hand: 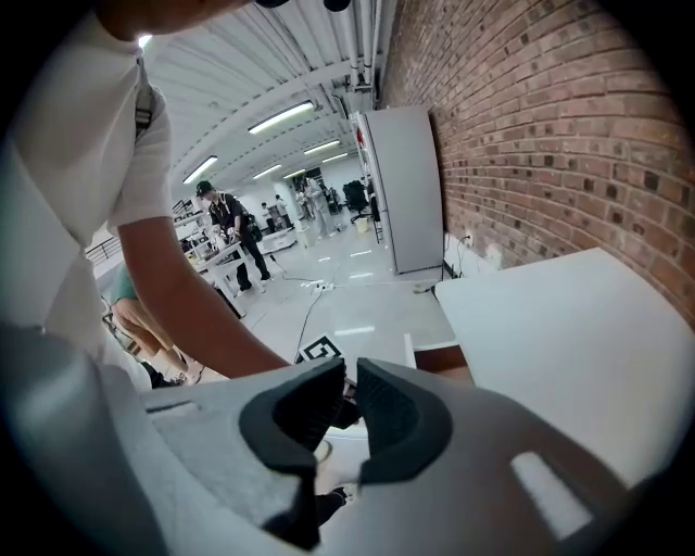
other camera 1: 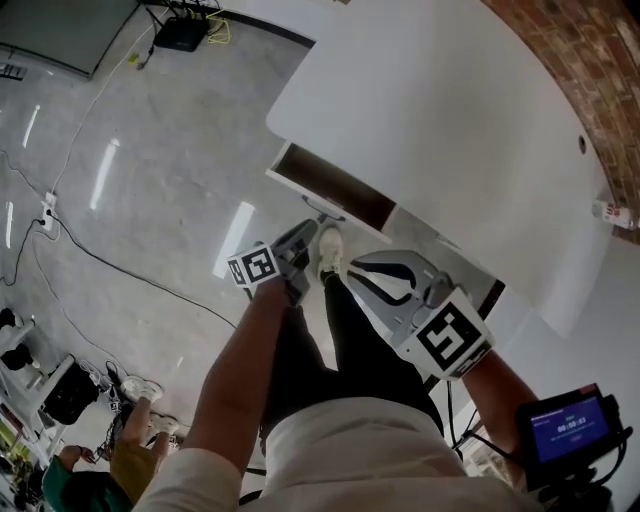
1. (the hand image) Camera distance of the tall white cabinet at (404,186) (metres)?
1.19 metres
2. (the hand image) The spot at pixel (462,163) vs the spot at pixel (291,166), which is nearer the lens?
The spot at pixel (462,163)
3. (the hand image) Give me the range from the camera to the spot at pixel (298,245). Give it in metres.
3.62 metres
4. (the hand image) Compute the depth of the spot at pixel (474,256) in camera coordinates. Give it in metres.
0.94 metres
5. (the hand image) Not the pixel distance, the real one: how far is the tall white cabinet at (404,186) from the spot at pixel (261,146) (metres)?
4.30 metres
